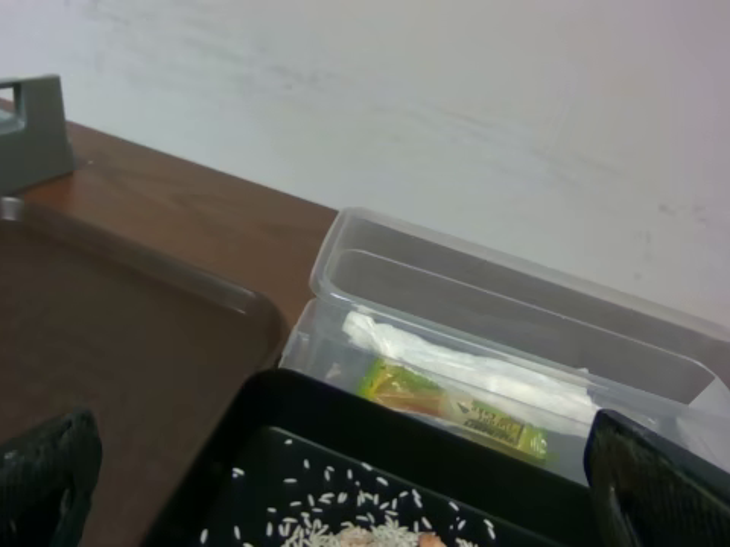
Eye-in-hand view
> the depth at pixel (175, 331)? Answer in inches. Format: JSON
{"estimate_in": 13.8}
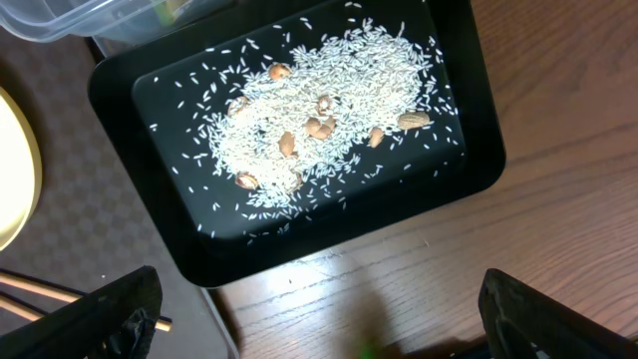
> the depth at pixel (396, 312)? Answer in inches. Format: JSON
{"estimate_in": 12.8}
